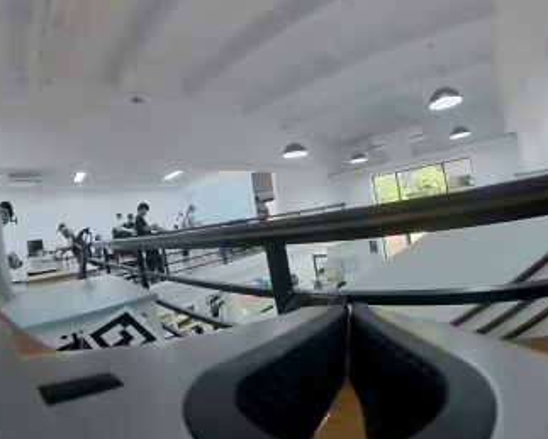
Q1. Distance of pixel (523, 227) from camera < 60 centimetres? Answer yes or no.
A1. No.

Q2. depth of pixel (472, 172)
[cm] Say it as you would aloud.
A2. Four hundred sixty-two centimetres.

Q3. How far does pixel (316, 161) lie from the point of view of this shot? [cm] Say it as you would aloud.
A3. Six hundred forty-eight centimetres.

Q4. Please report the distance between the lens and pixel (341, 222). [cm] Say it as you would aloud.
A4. Sixty-two centimetres.

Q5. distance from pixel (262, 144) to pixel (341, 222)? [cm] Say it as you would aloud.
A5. Five hundred seventy-seven centimetres.

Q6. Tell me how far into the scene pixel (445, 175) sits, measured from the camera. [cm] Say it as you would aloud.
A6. Four hundred ninety-nine centimetres.

